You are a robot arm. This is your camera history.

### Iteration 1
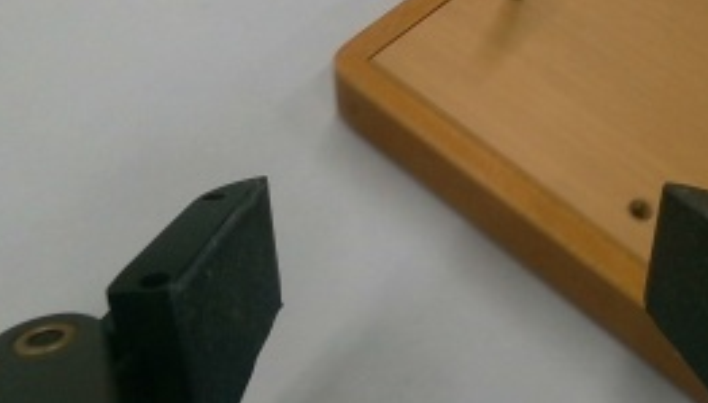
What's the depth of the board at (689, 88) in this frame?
~14.8cm.
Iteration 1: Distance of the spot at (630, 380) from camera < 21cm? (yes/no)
Yes.

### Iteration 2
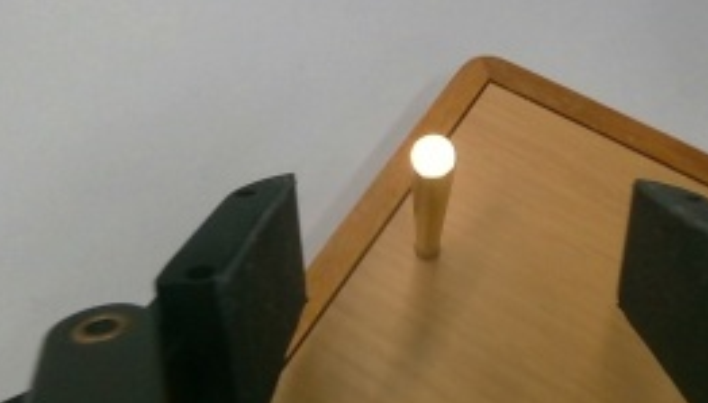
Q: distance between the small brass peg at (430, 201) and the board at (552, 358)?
~4.2cm.
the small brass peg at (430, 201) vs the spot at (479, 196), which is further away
The spot at (479, 196).
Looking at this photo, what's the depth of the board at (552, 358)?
~11.7cm.
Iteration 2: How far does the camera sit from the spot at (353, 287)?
~12.8cm.
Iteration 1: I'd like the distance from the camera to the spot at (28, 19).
~19.6cm.
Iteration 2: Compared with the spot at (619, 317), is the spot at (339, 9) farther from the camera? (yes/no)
Yes.
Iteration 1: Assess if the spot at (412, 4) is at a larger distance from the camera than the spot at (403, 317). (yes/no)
Yes.
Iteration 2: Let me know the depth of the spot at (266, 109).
~18.3cm.
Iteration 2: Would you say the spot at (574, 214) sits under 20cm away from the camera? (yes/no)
Yes.
